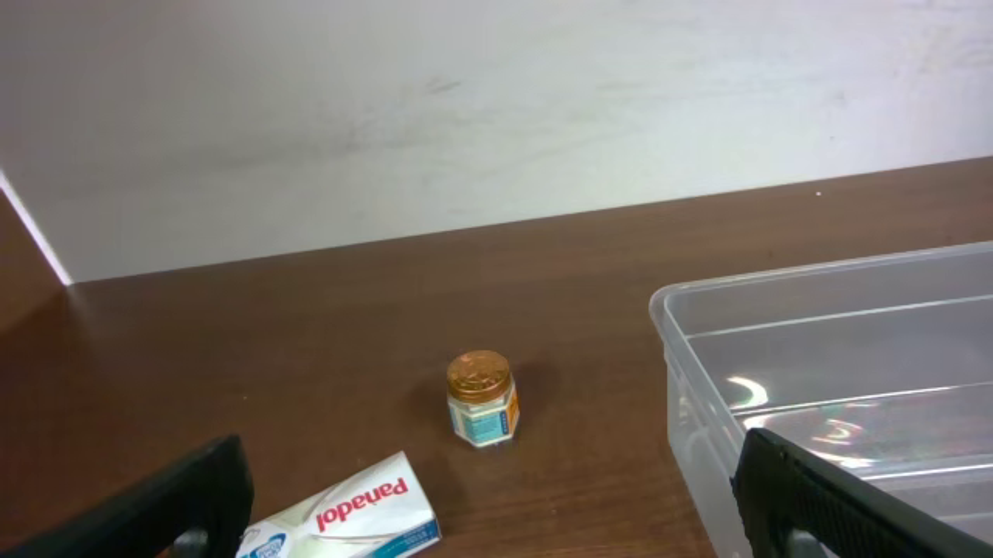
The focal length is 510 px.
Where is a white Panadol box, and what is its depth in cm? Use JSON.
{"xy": [349, 516], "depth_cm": 25.9}
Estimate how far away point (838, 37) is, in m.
0.557
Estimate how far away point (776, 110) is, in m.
0.592
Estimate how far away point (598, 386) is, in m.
0.359
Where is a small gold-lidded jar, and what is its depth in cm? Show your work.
Location: (483, 397)
Endpoints: (472, 350), (491, 444)
Apparent size = √((491 − 472)² + (444 − 350)²) = 96 px
True size ≈ 6.0 cm
Distance = focal length × true size ÷ apparent size = 510 × 6.0 ÷ 96 = 31.9 cm
